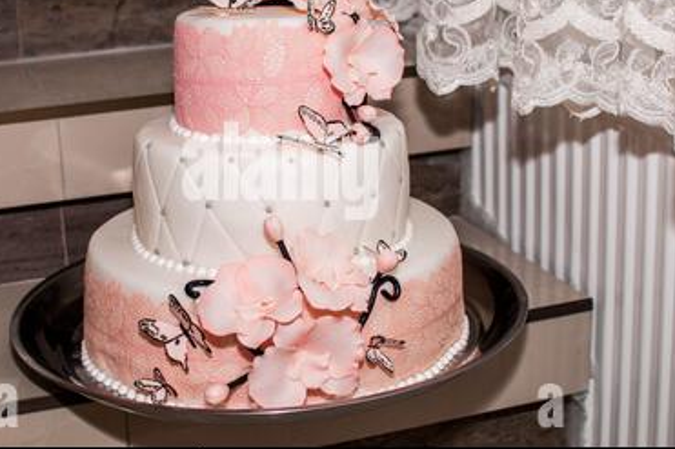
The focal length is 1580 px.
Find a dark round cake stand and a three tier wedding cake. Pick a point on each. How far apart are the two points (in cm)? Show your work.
Dark round cake stand: pixel (66, 369), depth ~ 131.0 cm
Three tier wedding cake: pixel (275, 213), depth ~ 121.6 cm
Gap across the image ~ 21.8 cm
Depth gap = 131.0 - 121.6 = 9.4 cm
Total distance = sqrt(gap across the image**2 + depth gap**2) = sqrt(21.8**2 + 9.4**2) = 23.7 cm
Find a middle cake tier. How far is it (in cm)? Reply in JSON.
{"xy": [261, 186], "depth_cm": 121.2}
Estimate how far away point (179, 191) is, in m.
1.24
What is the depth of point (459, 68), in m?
1.40
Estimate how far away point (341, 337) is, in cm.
119.2
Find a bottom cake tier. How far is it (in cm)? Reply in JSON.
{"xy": [228, 360], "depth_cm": 121.8}
